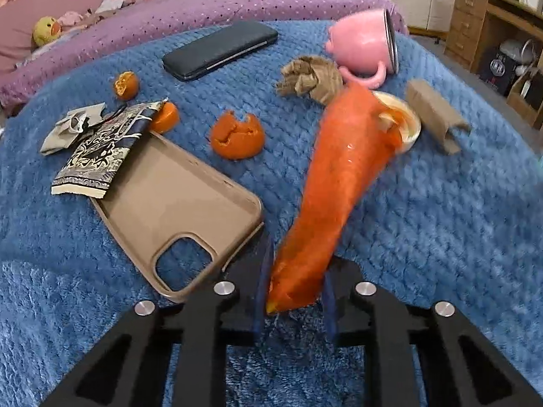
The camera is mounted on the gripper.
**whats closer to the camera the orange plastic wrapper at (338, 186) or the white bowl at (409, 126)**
the orange plastic wrapper

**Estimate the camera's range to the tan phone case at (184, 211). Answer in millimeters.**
148 millimeters

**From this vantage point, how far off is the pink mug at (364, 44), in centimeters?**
23.6 centimeters

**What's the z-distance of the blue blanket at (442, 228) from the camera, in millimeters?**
138 millimeters

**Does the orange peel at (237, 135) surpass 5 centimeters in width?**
no

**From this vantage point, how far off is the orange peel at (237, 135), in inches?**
6.4 inches

